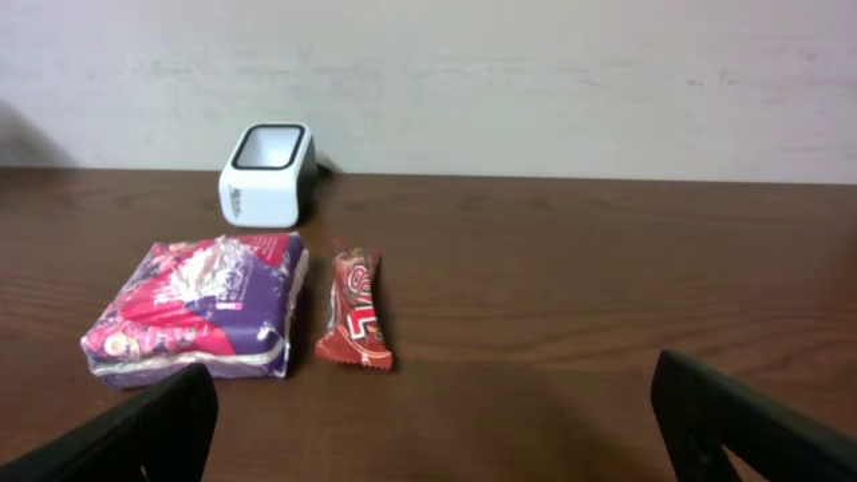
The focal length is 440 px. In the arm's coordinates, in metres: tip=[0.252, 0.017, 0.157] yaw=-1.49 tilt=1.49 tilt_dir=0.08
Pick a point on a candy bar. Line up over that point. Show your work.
Candy bar: at (356, 312)
Spot straight below the gripper: below the image
Gap right in the image ≈ -0.051 m
Gap up in the image ≈ 0.182 m
Image right, in the arm's axes = (cos(yaw), sin(yaw)) = (cos(-1.49), sin(-1.49)) = (0.081, -0.997)
Image up, in the arm's axes = (-sin(yaw), cos(yaw)) = (0.997, 0.081)
Move = gap right * image right + gap up * image up = -0.051 * (0.081, -0.997) + 0.182 * (0.997, 0.081) = (0.177, 0.066) m
Target = tip + move = (0.252, 0.017) + (0.177, 0.066) = (0.429, 0.083) m
Distance to move = sqrt(0.177^2 + 0.066^2) = 0.189 m
Already lined up (within 0.02 m)? 0.189 >= 0.02, so no
